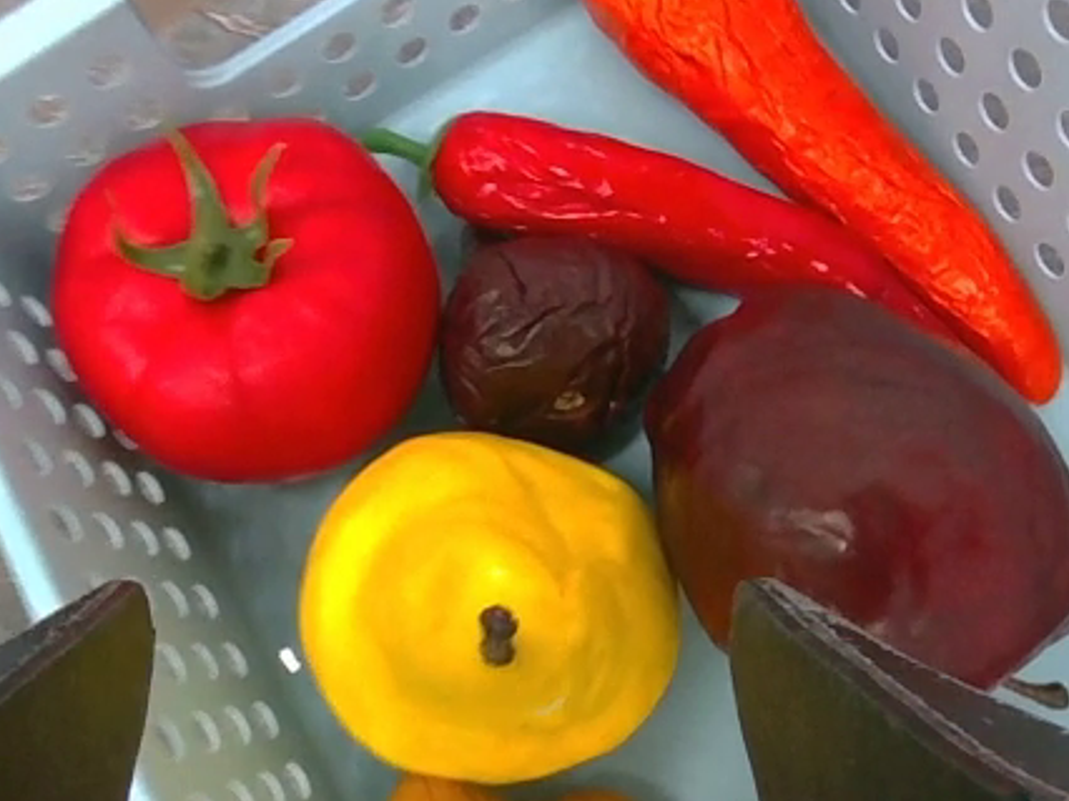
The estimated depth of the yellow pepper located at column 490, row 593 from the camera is 17.6 cm.
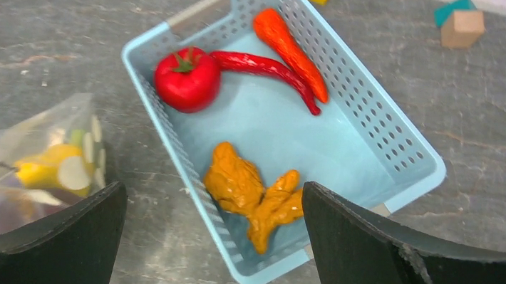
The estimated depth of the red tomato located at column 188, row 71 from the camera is 35.5 cm.
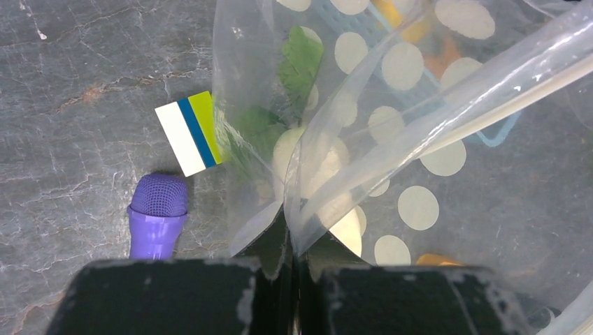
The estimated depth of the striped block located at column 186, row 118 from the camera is 26.4 cm.
